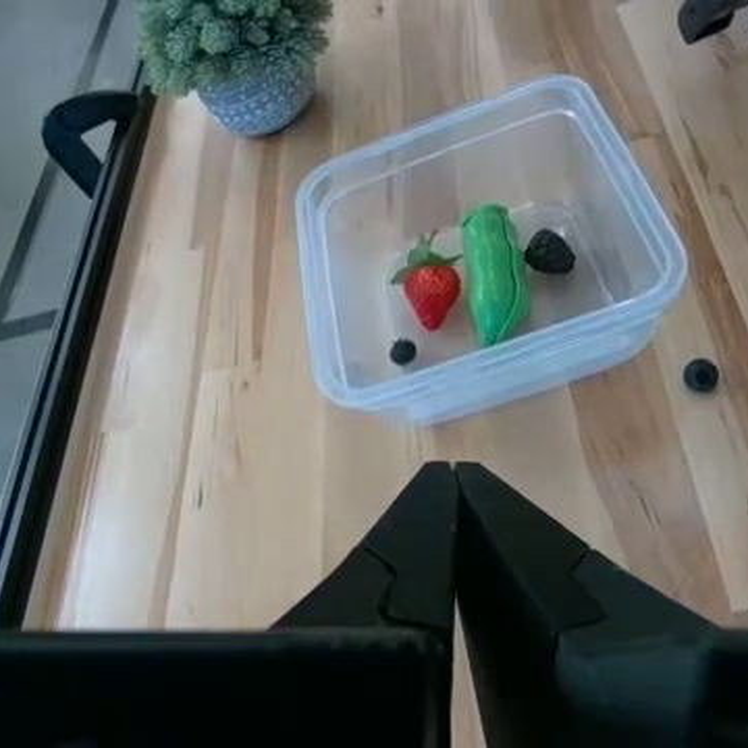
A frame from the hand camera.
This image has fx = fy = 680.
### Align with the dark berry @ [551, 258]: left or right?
right

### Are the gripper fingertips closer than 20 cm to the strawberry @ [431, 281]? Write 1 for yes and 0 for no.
0

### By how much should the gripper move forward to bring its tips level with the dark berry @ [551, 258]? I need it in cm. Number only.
26.4

